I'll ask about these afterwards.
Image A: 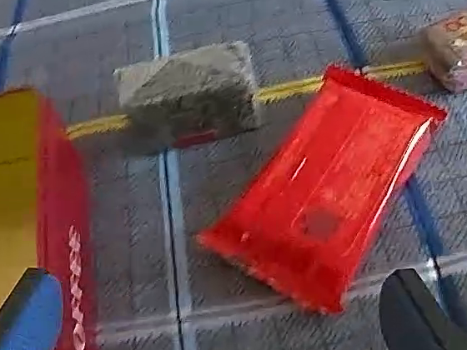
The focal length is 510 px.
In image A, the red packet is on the right.
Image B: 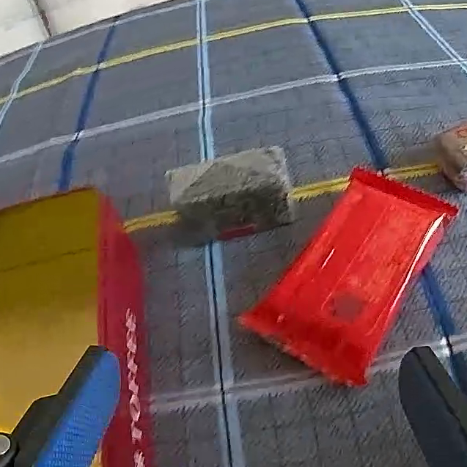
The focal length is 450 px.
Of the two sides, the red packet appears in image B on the right.
